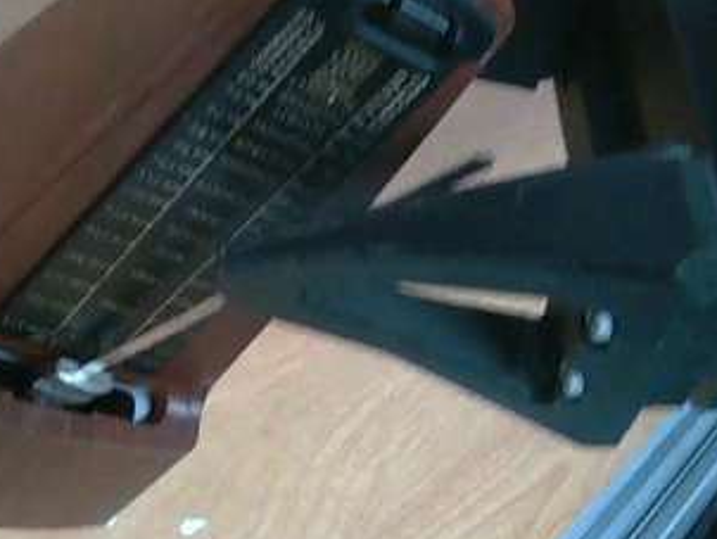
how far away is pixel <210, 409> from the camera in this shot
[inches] The camera is 12.5 inches from pixel <210, 409>.
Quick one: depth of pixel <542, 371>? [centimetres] About 17.2 centimetres.
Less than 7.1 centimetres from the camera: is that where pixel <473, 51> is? No
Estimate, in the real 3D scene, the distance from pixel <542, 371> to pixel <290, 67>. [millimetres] About 71 millimetres.
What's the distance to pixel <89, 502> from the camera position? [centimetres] Estimated at 24.7 centimetres.
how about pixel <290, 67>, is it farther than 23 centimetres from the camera No
